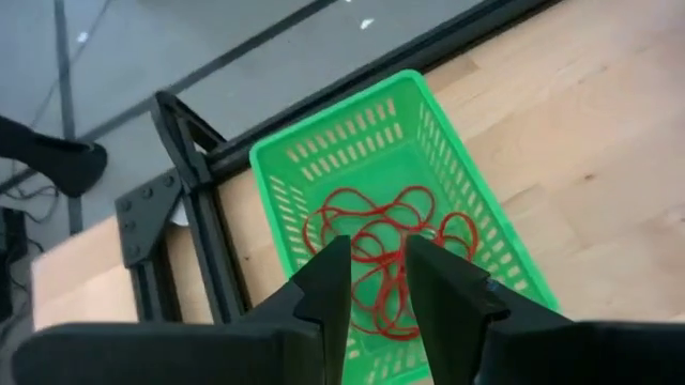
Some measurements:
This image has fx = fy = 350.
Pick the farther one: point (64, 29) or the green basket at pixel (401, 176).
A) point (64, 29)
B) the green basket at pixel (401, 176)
A
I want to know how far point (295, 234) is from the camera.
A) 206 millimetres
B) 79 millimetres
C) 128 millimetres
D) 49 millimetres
A
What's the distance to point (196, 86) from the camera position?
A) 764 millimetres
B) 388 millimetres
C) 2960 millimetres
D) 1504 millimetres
D
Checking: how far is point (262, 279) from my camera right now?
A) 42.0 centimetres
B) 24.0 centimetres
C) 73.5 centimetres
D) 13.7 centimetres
B
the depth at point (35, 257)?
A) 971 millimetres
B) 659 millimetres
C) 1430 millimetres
C
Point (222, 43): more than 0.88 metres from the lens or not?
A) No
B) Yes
B
